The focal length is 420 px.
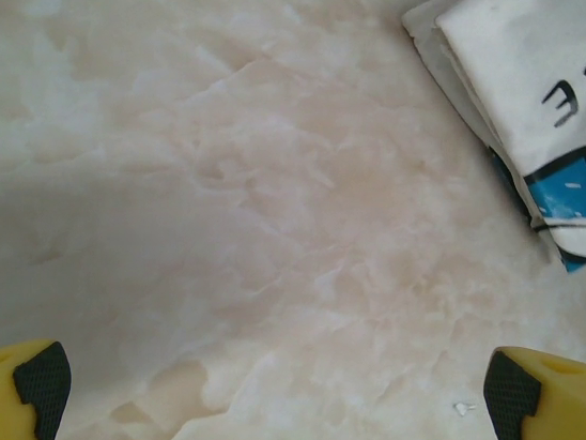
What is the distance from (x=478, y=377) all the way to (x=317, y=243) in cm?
12.4

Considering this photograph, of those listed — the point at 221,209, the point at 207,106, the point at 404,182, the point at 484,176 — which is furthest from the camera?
the point at 484,176

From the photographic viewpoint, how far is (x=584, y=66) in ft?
0.92

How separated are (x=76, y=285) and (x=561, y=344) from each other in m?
0.30

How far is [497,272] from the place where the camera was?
0.29 m

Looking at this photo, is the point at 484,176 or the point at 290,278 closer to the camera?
the point at 290,278

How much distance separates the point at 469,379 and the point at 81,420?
0.662 ft

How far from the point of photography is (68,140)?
0.613ft

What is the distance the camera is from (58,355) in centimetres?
9.0

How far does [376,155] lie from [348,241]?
71 mm

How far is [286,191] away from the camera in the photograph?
234 millimetres

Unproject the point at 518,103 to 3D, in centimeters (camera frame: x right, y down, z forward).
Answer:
(15.4, -8.0, 29.2)

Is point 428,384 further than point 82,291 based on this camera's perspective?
Yes

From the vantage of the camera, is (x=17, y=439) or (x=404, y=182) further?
(x=404, y=182)

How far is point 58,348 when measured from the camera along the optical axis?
9.1 cm

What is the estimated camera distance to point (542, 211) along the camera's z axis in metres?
0.29

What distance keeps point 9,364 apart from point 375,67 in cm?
30.1

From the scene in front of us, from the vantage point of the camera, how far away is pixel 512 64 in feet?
0.95

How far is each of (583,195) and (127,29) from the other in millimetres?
304

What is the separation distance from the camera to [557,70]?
0.935 feet

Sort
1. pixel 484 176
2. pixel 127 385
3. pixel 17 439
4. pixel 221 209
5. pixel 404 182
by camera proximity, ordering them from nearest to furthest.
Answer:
pixel 17 439, pixel 127 385, pixel 221 209, pixel 404 182, pixel 484 176

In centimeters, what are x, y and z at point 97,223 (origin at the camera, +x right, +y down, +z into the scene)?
(-8.5, 0.1, 18.0)

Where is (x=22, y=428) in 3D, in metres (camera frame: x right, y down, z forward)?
(-0.052, 0.040, 0.078)
